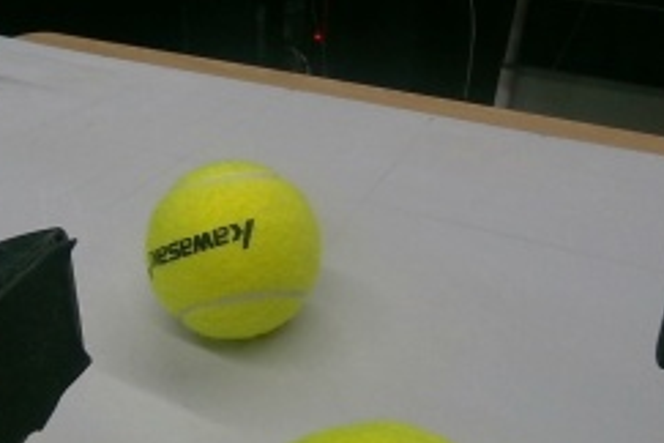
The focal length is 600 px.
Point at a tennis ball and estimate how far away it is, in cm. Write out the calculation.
Position in the image: (233, 236)
Endpoints: (233, 162), (233, 337)
Size in pixels = 337 − 162 = 175 px
Real size ≈ 6.2 cm
Distance = focal length × real size / size in pixels = 600 × 6.2 / 175 = 21.3 cm
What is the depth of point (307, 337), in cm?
23.3
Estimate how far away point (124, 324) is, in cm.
23.6
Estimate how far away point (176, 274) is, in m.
0.199
